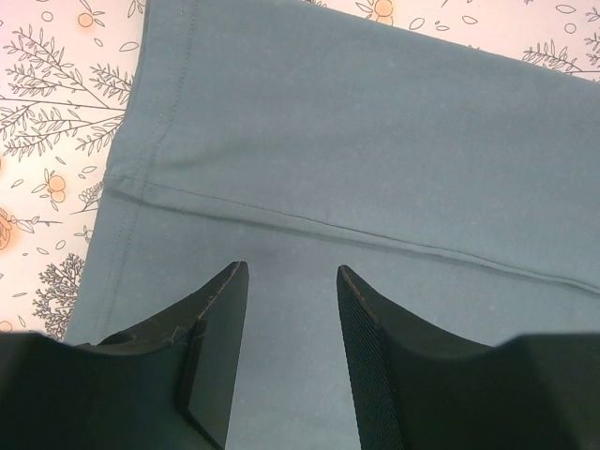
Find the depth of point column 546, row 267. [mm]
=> 221 mm.
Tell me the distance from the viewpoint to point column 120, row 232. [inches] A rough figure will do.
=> 9 in.
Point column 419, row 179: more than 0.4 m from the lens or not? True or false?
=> False.
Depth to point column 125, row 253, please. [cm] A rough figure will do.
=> 22 cm.
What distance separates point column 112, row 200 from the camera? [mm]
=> 219 mm.
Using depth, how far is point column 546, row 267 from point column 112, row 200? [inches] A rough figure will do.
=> 10 in.
